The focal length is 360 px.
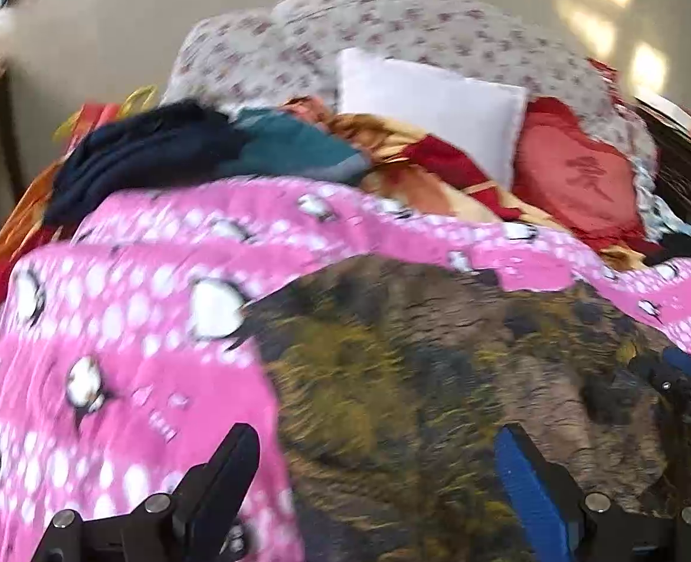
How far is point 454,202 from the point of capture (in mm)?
551

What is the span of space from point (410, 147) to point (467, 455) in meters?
0.515

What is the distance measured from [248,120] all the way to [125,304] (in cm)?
45.6

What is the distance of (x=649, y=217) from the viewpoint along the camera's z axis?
0.654 meters

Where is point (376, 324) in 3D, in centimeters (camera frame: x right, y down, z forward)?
(1.9, 2.7, 22.4)

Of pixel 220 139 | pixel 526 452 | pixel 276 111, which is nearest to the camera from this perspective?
pixel 526 452

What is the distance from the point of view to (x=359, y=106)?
65.3 centimetres

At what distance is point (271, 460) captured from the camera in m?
0.185

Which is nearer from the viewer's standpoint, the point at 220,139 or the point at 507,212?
the point at 220,139

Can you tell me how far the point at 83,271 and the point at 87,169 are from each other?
9.16 inches

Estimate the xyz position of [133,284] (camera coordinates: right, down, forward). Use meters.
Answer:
(-0.150, -0.002, 0.225)

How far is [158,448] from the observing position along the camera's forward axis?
7.02 inches

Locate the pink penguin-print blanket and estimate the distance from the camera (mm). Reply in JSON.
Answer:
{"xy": [114, 346], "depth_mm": 213}

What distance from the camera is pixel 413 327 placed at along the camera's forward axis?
230 mm

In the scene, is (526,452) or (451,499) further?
(451,499)

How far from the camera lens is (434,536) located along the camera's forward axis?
5.67 inches

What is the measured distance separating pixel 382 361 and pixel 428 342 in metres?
0.036

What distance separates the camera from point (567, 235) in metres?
0.455
